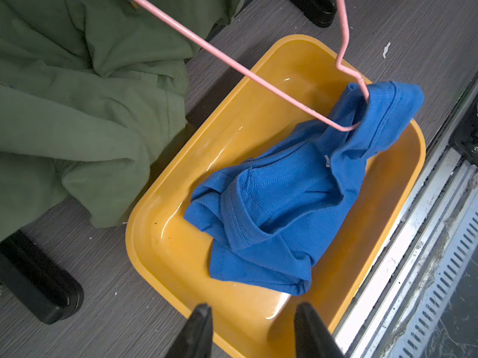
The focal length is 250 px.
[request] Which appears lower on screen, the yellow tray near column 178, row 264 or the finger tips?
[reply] the finger tips
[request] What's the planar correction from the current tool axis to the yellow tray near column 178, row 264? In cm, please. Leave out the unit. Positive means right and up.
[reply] -9.2, -15.6
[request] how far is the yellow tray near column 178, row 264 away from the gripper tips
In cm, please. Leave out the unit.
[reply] 25.7
